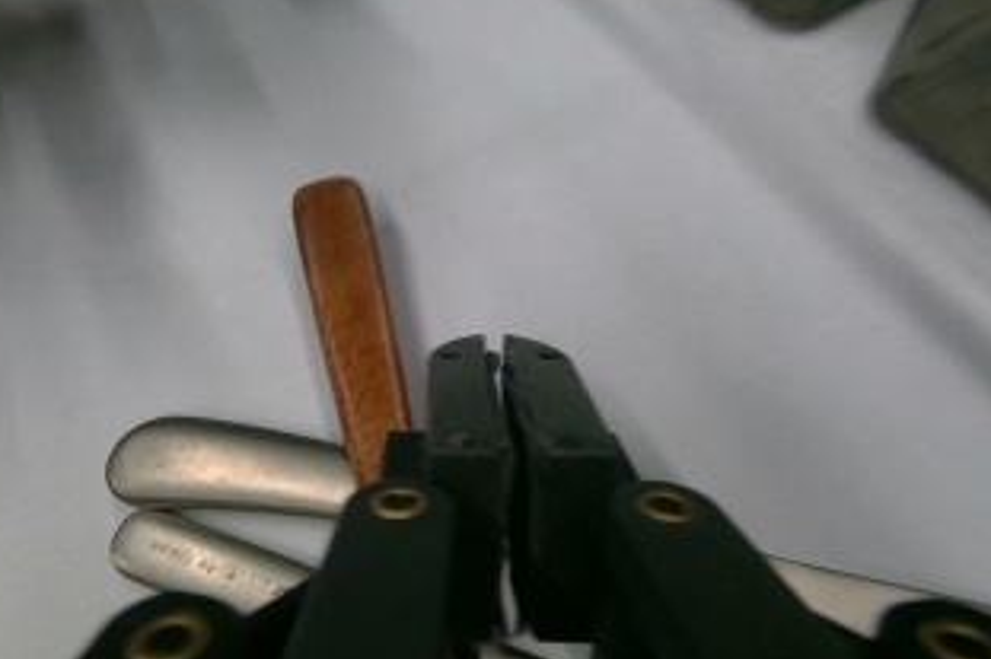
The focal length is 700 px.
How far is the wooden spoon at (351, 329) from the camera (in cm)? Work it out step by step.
Actual size ≈ 1.4 cm
Endpoints: (319, 337), (390, 321)
Size in the image = √((390 - 319)² + (337 - 321)²) = 73 px
Distance = focal length · actual size / size in the image = 700 · 1.4 / 73 = 13.4 cm
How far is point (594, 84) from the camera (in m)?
0.173
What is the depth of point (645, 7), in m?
0.184
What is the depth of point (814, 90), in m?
0.160
